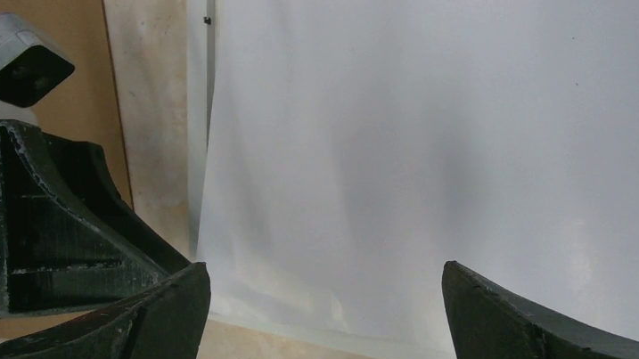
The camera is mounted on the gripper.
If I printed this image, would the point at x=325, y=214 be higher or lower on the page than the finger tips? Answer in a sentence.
The point at x=325, y=214 is higher in the image.
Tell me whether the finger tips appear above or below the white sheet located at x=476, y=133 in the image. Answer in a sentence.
The finger tips appear below the white sheet located at x=476, y=133 in the image.
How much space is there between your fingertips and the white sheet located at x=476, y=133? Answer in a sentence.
From the end effector fingertips to the white sheet located at x=476, y=133 it is 14.8 cm.
